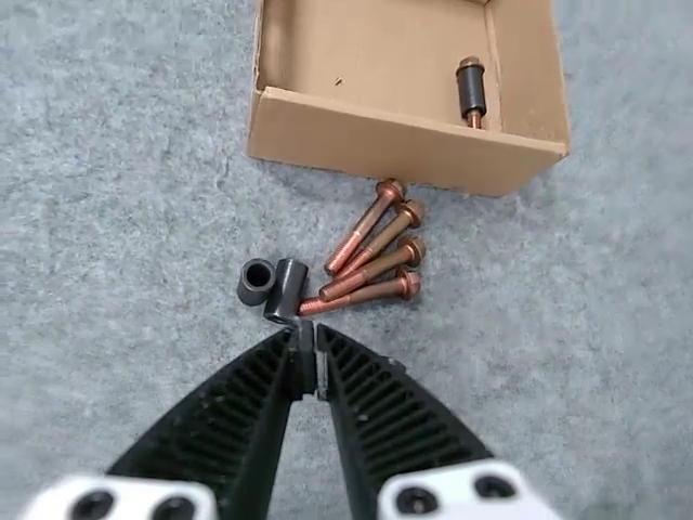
<question>Where along the depth axis is the point at (444, 265), counting from the camera?</question>
<answer>It's 302 millimeters away.</answer>
<question>ok so the point at (86, 423) and the point at (356, 231), which one is further away from the camera in this shot</question>
<answer>My answer is the point at (356, 231).</answer>
<question>How distant is the point at (481, 180) from the point at (356, 231)?</question>
<answer>Best guess: 84 millimeters.</answer>
<question>is the point at (97, 313) further away than 460 millimeters from cam</question>
<answer>no</answer>
